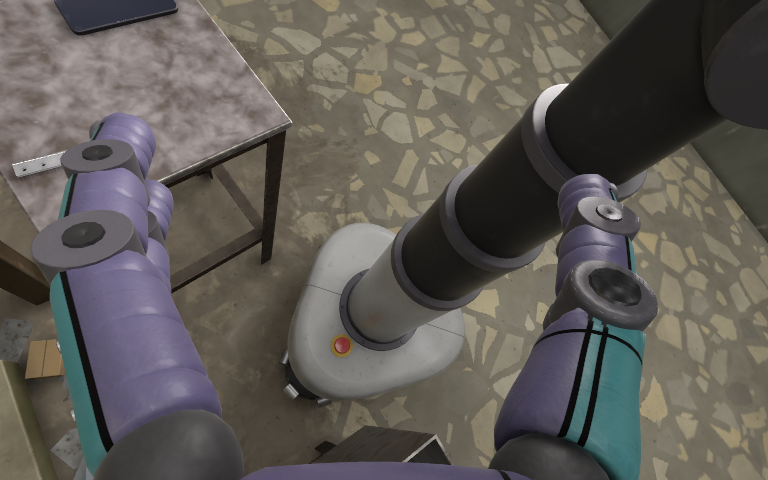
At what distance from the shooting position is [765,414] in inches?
57.59

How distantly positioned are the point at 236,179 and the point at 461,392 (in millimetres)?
897

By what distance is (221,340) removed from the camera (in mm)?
1061

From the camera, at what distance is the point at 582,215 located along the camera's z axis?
8.1 centimetres

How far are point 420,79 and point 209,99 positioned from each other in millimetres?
1145

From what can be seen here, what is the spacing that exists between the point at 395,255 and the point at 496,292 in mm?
818

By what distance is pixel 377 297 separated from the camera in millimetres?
713

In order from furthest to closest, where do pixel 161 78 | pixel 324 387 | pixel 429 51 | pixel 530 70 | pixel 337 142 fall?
pixel 530 70, pixel 429 51, pixel 337 142, pixel 324 387, pixel 161 78

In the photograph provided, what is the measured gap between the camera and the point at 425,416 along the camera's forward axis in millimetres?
1134

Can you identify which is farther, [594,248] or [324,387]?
[324,387]

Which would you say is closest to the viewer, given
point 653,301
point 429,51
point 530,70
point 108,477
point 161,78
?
point 108,477

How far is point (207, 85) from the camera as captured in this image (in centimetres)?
59.7

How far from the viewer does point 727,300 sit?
63.54 inches

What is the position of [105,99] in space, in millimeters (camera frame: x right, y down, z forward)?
(-365, -184, 547)

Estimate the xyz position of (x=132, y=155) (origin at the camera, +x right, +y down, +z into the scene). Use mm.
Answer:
(-43, -14, 71)

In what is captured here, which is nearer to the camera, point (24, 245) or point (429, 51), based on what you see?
point (24, 245)

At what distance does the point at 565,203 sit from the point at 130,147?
0.284ft

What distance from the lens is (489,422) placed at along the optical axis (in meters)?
1.18

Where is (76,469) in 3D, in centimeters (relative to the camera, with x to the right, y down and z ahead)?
(-65.5, 48.9, 89.0)

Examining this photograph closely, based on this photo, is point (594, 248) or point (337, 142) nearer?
point (594, 248)

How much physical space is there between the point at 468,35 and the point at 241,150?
1.47 metres

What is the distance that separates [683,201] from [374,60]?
1.40 m

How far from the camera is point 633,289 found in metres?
0.07
